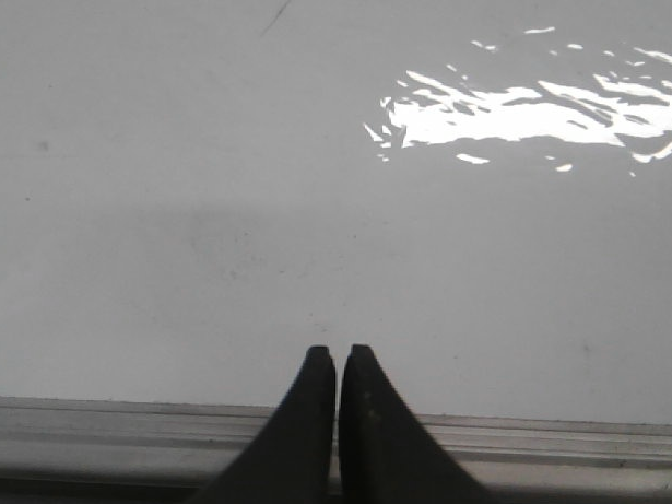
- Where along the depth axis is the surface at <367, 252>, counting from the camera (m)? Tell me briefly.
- The surface at <367, 252> appears at a camera distance of 0.16 m.
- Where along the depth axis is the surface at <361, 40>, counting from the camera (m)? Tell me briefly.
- The surface at <361, 40> appears at a camera distance of 0.18 m.
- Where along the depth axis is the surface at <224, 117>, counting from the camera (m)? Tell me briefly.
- The surface at <224, 117> appears at a camera distance of 0.17 m.
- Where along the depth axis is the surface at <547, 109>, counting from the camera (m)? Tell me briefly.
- The surface at <547, 109> appears at a camera distance of 0.17 m.
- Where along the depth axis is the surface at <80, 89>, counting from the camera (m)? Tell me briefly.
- The surface at <80, 89> appears at a camera distance of 0.18 m.
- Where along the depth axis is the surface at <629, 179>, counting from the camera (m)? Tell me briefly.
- The surface at <629, 179> appears at a camera distance of 0.16 m.
